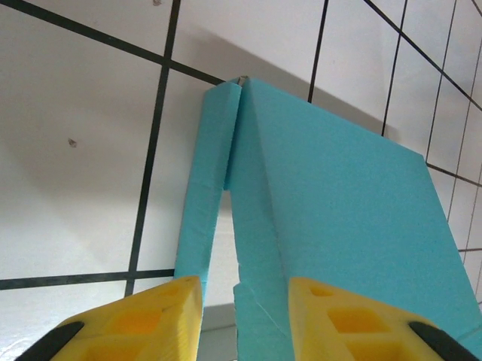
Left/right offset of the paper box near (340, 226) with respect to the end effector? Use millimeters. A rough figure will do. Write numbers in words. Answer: Fifty-one millimetres right.
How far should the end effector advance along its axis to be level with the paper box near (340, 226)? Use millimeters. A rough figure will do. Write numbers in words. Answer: Sixty-two millimetres.
